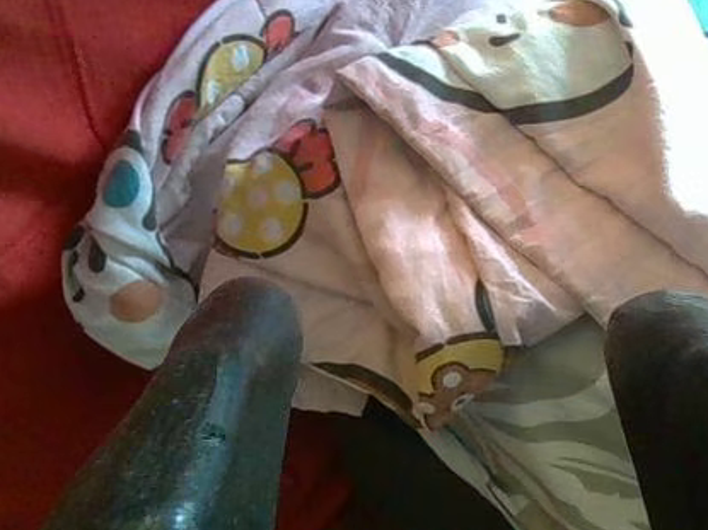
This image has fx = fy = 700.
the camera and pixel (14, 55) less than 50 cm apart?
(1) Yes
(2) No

1

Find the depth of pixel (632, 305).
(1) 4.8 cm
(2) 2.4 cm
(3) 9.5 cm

3

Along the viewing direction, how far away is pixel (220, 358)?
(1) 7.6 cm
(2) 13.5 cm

1

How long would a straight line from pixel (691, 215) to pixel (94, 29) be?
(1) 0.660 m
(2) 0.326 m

2

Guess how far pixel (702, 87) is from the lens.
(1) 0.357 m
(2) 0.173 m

1

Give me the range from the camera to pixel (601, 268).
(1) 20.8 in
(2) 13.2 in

2

